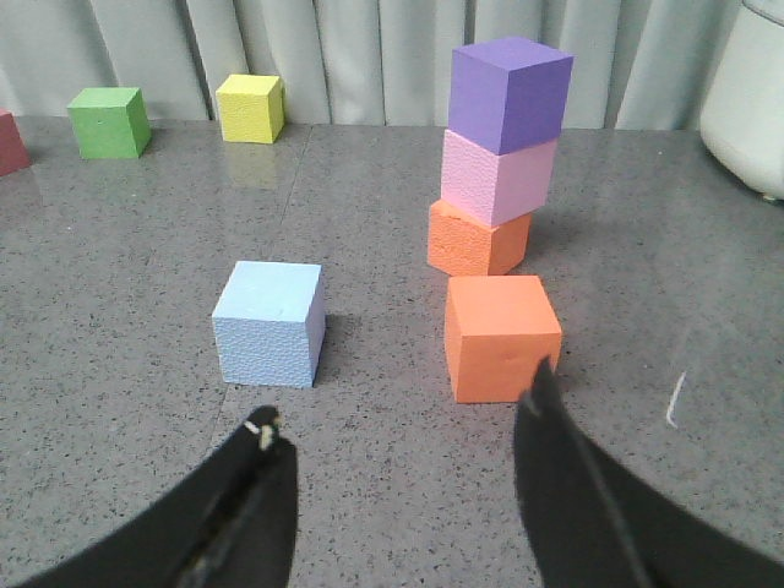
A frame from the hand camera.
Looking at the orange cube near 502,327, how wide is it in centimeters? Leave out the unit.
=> 7.8
